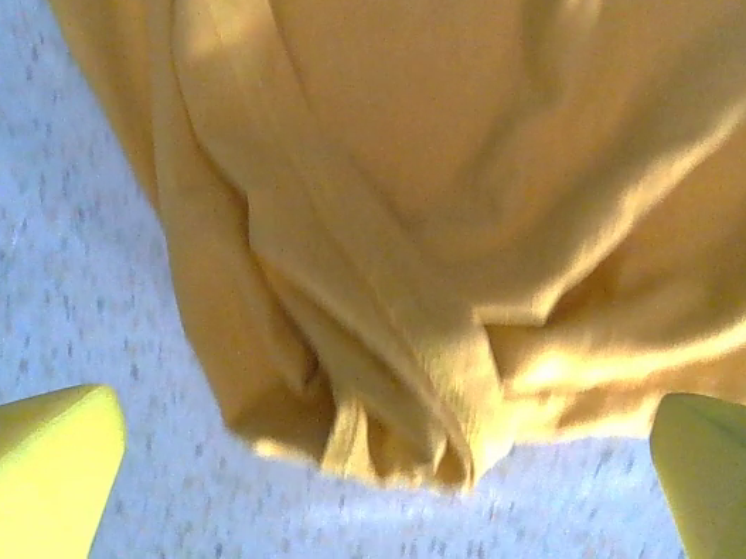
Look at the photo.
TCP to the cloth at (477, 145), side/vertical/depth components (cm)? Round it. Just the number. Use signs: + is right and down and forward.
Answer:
3, -1, 11
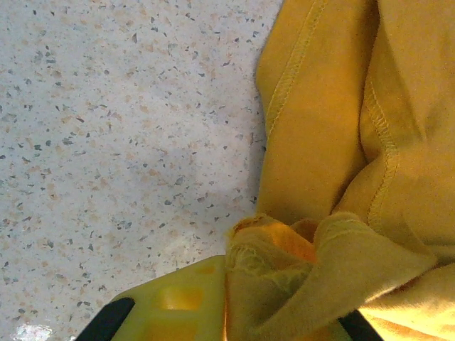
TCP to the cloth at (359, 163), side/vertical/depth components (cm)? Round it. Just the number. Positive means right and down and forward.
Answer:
7, -1, 7
